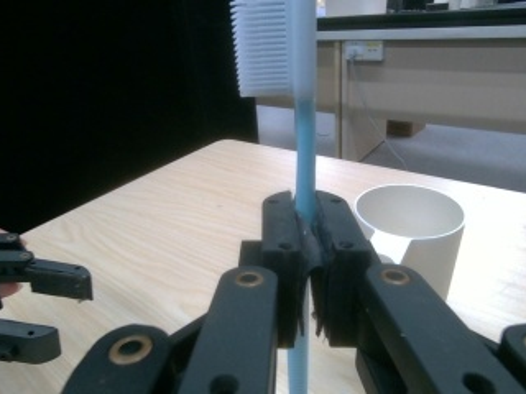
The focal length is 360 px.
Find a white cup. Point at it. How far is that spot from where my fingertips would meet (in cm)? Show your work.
Where the fingertips would meet: at (297, 217), depth ≈ 11.2 cm
White cup: at (411, 217), depth ≈ 28.8 cm
Ahead = object depth - fingertip depth = 28.8 - 11.2 = 17.6 cm
Right of the fingertips ≈ 10.6 cm
Down from the fingertips ≈ 1.0 cm
Straight-line distance = √(ahead² + right² + down²) = √(17.6² + 10.6² + 1.0²) = 20.6 cm
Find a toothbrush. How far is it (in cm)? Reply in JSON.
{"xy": [273, 22], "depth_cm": 8.5}
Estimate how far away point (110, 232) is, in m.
0.444
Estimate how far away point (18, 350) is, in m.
0.188
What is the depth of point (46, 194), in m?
1.085
